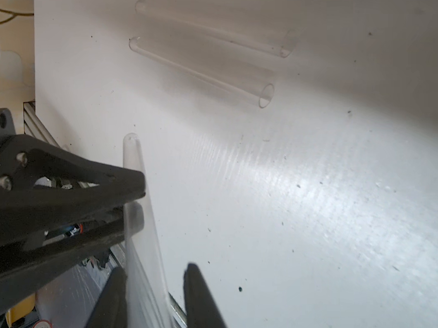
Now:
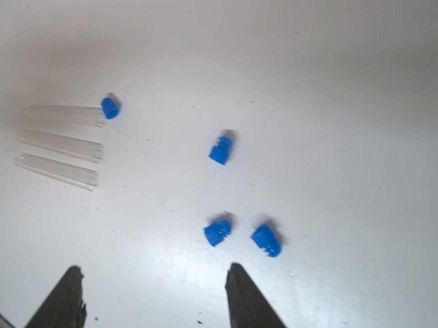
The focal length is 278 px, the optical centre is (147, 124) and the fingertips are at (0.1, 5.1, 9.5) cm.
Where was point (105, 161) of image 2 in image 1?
[302, 50]
